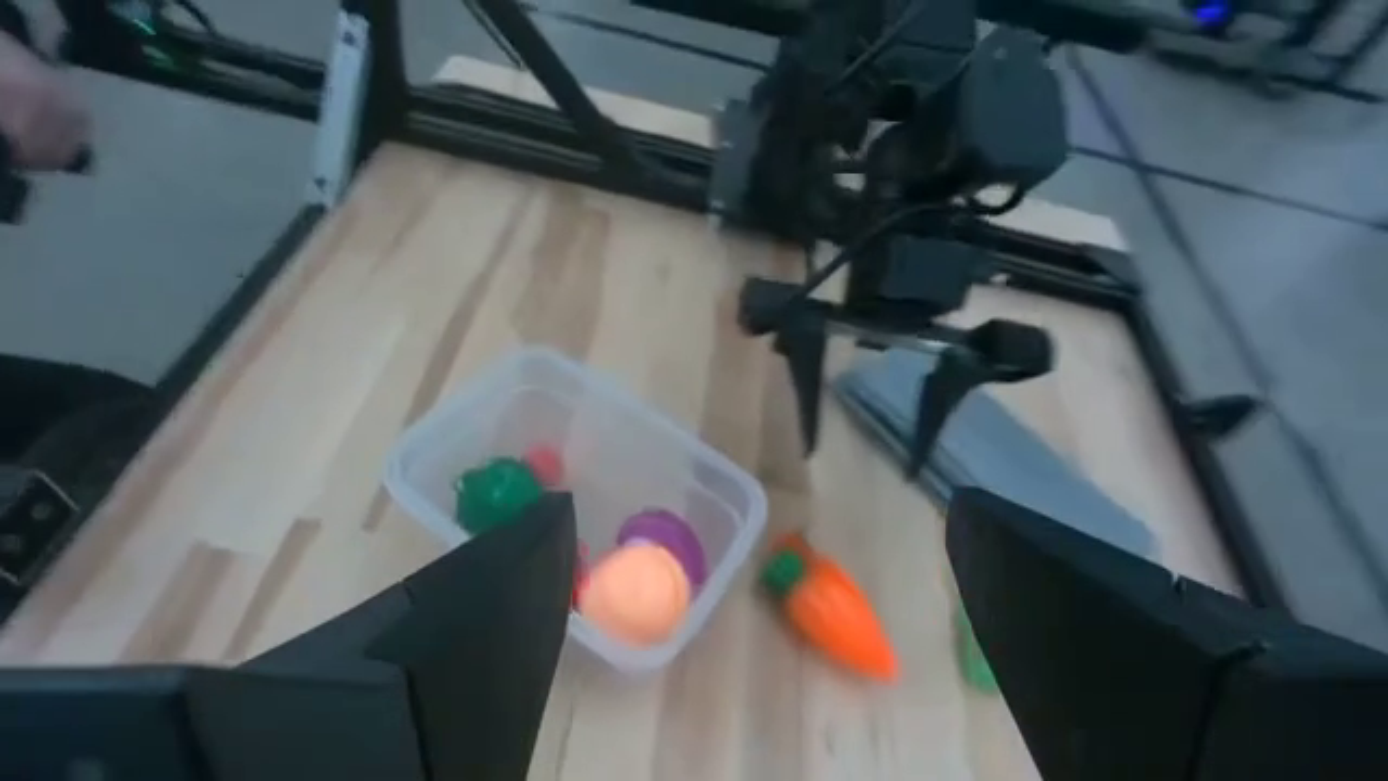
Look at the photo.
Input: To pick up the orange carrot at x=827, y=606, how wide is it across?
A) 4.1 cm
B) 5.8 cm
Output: A)
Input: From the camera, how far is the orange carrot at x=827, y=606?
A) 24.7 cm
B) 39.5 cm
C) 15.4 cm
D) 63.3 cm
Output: B)
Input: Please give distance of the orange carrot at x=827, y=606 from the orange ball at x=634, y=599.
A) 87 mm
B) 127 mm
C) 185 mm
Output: B)
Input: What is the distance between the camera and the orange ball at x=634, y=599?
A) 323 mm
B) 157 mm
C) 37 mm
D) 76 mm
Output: A)
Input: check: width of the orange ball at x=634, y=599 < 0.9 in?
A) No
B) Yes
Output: A)
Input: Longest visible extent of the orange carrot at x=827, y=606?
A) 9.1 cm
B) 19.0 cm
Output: A)
